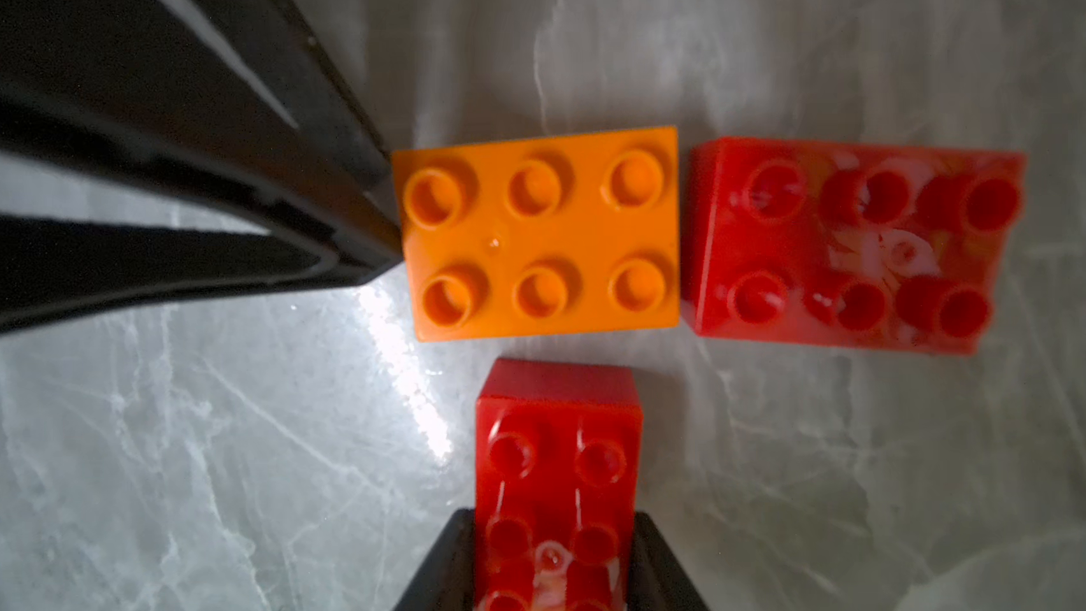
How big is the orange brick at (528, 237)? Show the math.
Physical span ≈ 4.7 cm
Edges: (404, 247), (677, 226)
Span in pixels = √((677 − 404)² + (247 − 226)²) = 274 px
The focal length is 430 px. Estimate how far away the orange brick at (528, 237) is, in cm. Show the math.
Distance from the camera = focal length × physical span / span in pixels = 430 × 4.7 / 274 = 7.4 cm
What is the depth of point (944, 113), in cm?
8.4
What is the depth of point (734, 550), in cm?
10.7
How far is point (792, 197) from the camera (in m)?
0.068
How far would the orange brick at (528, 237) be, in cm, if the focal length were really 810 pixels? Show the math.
Distance from the camera = focal length × physical span / span in pixels = 810 × 4.7 / 274 = 13.9 cm
